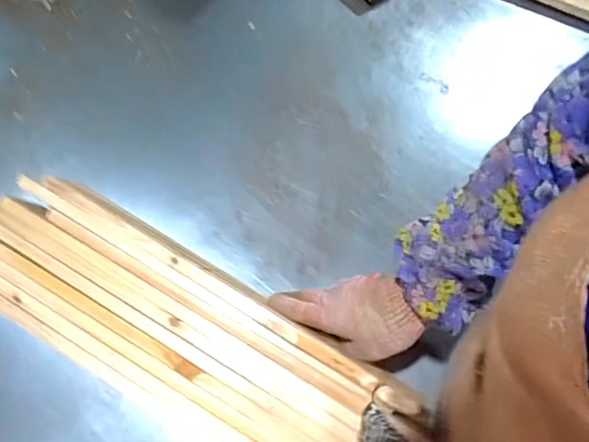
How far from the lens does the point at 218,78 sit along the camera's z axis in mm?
694

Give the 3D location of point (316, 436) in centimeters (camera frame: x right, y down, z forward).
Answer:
(2.1, 21.0, 46.6)

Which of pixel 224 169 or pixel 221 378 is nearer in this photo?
pixel 221 378

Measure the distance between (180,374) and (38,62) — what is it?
0.508 m

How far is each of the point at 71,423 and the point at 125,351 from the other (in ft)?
0.409

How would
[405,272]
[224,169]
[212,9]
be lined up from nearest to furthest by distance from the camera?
[405,272], [224,169], [212,9]

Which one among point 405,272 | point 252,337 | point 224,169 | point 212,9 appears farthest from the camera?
point 212,9

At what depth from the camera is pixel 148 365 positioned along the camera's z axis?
1.564ft

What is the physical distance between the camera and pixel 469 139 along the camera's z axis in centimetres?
67.5

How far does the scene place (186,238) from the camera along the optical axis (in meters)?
0.611

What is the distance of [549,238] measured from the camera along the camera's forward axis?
0.275m

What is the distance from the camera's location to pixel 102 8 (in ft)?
2.389

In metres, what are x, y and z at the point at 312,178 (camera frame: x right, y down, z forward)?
(0.023, -0.057, 0.654)

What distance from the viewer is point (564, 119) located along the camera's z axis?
14.12 inches

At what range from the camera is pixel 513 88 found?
718mm

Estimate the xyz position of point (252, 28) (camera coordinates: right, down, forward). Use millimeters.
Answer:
(-64, -287, 733)

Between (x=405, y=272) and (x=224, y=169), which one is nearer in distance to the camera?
(x=405, y=272)

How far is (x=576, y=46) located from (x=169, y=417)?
0.744 m

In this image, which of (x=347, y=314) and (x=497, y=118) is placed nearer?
(x=347, y=314)

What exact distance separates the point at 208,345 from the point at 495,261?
28.5 cm

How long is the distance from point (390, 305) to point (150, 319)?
0.805 feet

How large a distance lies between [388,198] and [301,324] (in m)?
0.230

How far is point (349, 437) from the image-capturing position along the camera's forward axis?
0.466 metres
